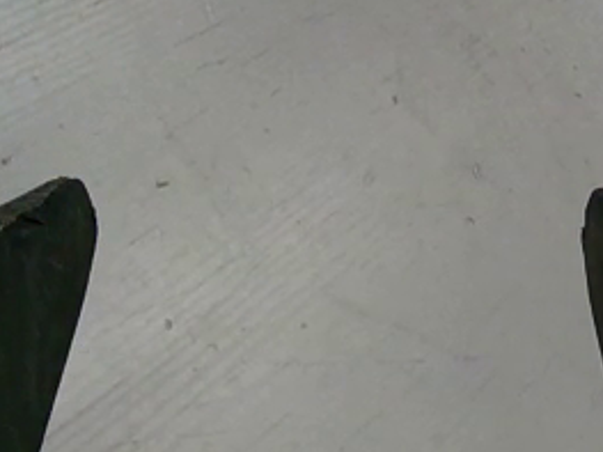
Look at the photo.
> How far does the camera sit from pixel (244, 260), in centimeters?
30.1cm
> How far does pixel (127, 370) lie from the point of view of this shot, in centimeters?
28.2cm
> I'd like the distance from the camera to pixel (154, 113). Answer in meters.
0.288m
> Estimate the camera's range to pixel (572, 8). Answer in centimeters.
37.7cm
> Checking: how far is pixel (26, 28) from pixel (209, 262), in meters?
0.092m
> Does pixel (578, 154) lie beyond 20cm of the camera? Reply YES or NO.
YES
